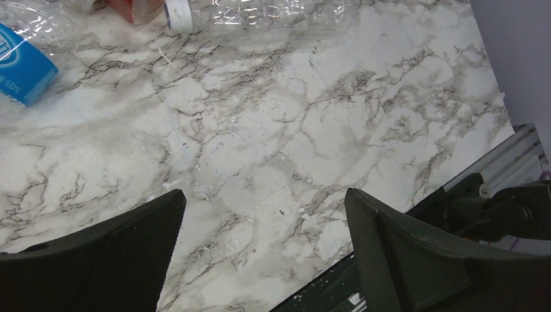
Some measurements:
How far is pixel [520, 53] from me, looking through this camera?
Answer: 53.0cm
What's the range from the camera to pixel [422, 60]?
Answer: 46.1cm
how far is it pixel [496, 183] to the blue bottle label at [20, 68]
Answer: 67.4cm
